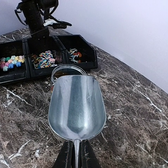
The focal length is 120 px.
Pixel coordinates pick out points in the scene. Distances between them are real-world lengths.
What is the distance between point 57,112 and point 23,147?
0.183 meters

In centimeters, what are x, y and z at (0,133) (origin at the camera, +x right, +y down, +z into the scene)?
(-19.9, 12.1, 22.4)

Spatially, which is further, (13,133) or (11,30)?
(11,30)

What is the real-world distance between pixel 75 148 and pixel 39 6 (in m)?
0.414

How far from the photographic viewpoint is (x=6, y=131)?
23.2 centimetres

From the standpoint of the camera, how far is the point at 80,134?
0.111 metres

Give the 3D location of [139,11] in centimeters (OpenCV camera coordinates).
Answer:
(25.3, -31.8, 42.8)

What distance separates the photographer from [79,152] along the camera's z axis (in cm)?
7.2

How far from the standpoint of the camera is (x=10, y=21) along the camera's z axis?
23.19 inches

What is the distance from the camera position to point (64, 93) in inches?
5.77

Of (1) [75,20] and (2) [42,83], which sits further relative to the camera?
(1) [75,20]

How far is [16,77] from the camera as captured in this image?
0.319m

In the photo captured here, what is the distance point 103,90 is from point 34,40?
0.315 meters

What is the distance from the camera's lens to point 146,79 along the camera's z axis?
0.521 metres

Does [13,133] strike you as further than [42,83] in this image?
No

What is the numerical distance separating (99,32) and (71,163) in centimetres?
64.4

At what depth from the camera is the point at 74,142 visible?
85 millimetres
